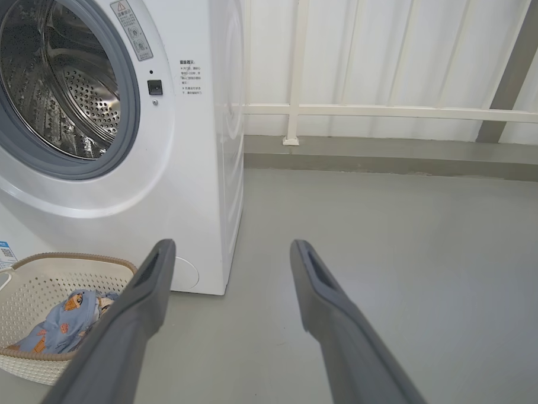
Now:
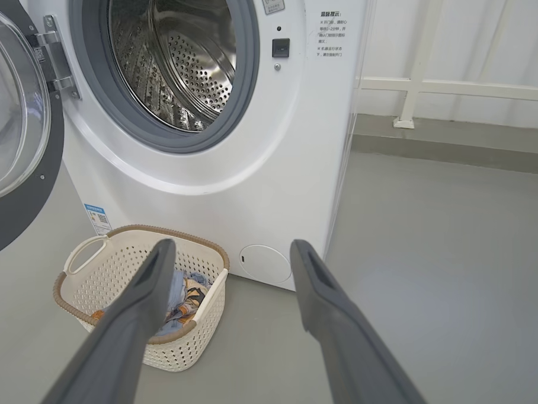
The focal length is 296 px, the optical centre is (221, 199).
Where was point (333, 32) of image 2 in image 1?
[192, 76]
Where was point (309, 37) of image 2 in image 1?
[174, 79]
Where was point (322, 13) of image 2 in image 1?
[180, 62]
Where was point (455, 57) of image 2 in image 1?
[323, 85]
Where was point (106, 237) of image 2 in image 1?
[11, 269]
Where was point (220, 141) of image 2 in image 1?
[116, 166]
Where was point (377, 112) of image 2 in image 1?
[269, 133]
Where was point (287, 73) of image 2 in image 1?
[163, 108]
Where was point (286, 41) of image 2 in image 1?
[158, 81]
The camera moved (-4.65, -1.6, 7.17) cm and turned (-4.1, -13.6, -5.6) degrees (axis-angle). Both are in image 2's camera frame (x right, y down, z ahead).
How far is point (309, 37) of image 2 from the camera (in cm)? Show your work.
Same point in image 1: (174, 79)
Lens distortion: small
With the camera's turn undone = (174, 79) rotated by (4.1, 13.6, 5.6) degrees = (258, 53)
Parallax in x = 258 - 309 = -51 px
Pixels from centre = 258 - 221 = 37 px
Depth = (focal length * move right - pixels from centre * move ahead) / parallax = (296 * (-4.65) - 37 * 7.17) / (-51) = (-1376.4 - 265.29) / (-51) = -1641.69 / (-51) = 32.2 cm
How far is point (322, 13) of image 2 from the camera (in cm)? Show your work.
Same point in image 1: (180, 62)
Lens distortion: small
With the camera's turn undone = (180, 62) rotated by (4.1, 13.6, 5.6) degrees = (266, 35)
Parallax in x = 266 - 322 = -56 px
Pixels from centre = 266 - 221 = 45 px
Depth = (focal length * move right - pixels from centre * move ahead) / parallax = (296 * (-4.65) - 45 * 7.17) / (-56) = (-1376.4 - 322.65) / (-56) = -1699.05 / (-56) = 30.3 cm
